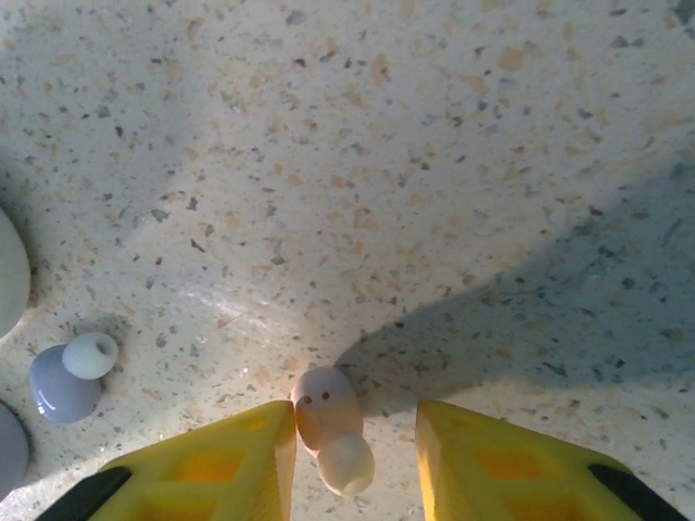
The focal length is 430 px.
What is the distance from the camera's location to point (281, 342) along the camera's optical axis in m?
0.104

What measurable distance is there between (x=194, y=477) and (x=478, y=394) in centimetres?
6.1

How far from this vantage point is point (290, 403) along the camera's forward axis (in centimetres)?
8.9

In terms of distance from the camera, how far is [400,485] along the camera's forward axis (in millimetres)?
107

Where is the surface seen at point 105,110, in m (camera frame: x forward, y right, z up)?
(0.098, -0.057, 0.036)

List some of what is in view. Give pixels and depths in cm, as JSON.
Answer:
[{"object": "purple earbud", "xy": [60, 392], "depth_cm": 10.9}, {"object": "pinkish earbud", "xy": [324, 404], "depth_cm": 9.4}]

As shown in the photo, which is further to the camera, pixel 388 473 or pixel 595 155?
pixel 388 473

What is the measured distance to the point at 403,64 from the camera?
0.081 m

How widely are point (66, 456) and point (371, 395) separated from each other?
105 mm

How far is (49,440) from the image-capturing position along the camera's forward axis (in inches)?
5.26

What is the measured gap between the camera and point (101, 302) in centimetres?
11.4

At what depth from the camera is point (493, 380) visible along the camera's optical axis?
0.308ft

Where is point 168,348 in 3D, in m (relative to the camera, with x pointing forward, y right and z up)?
(0.113, -0.048, -0.022)

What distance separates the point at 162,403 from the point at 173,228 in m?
0.051

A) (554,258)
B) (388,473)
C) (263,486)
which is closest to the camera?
(263,486)

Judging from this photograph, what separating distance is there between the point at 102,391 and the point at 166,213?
60mm

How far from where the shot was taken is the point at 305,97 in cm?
8.7

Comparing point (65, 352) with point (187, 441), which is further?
point (65, 352)
